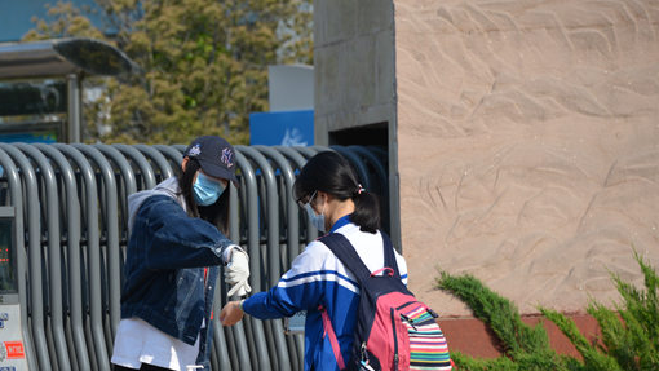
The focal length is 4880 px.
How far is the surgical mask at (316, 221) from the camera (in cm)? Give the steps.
Edges: (306, 205), (324, 232)
Actual size: about 11.7 cm
Size in the image = sqrt((324 - 306)^2 + (232 - 205)^2) = 32 px
Distance = focal length * actual size / size in the image = 4880 * 11.7 / 32 = 1784.2 cm
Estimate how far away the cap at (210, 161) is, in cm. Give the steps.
Edges: (184, 156), (235, 156)
Actual size: about 18.3 cm
Size in the image = 235 - 184 = 51 px
Distance = focal length * actual size / size in the image = 4880 * 18.3 / 51 = 1751.1 cm
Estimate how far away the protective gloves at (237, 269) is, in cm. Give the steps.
Edges: (234, 245), (239, 299)
Actual size: about 19.2 cm
Size in the image = sqrt((239 - 234)^2 + (299 - 245)^2) = 54 px
Distance = focal length * actual size / size in the image = 4880 * 19.2 / 54 = 1735.1 cm
